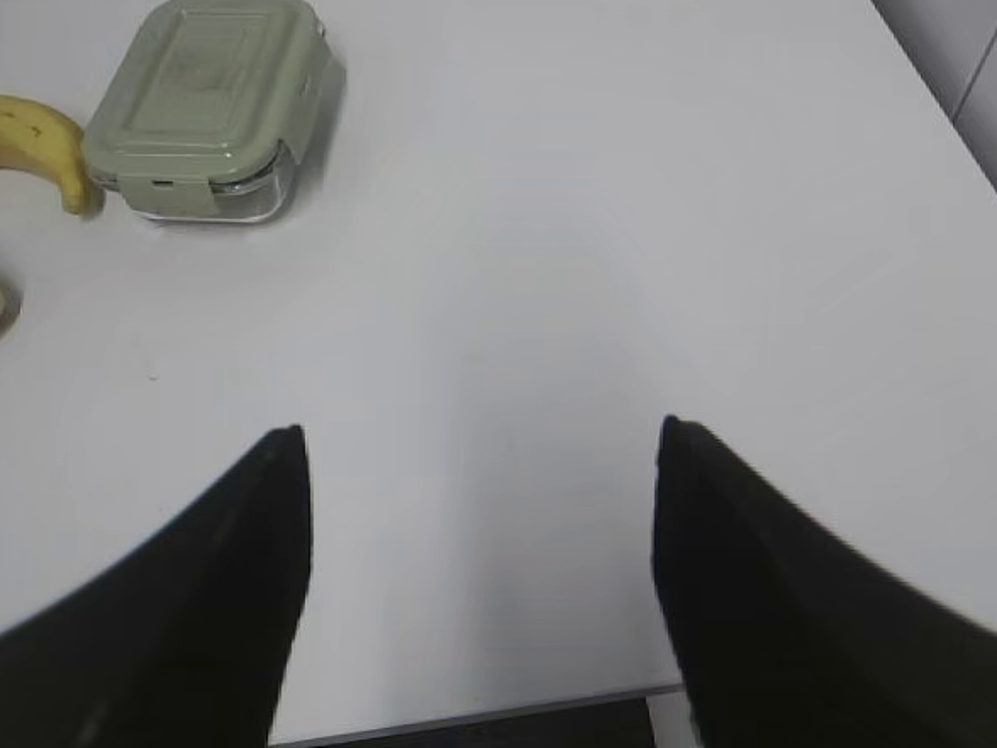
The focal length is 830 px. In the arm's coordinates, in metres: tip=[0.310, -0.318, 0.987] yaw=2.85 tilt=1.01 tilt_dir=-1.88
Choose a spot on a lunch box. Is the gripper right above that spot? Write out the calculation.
Lunch box: pixel (206, 104)
Where the gripper would land: (462, 707)
Gap right in the image ≈ -0.125 m
Gap up in the image ≈ 0.270 m
Image right, in the arm's axes = (cos(yaw), sin(yaw)) = (cos(2.85), sin(2.85)) = (-0.958, 0.287)
Image up, in the arm's axes = (-sin(yaw), cos(yaw)) = (-0.287, -0.958)
Move = gap right × image right + gap up × image up = -0.125 × (-0.958, 0.287) + 0.270 × (-0.287, -0.958) = (0.042, -0.295) m
New position = tip + move = (0.310, -0.318) + (0.042, -0.295) = (0.352, -0.613) m
Length of the move = √(0.042² + (-0.295)²) = 0.298 m
Lined up (within 0.02 m)? 0.298 ≥ 0.02, so no
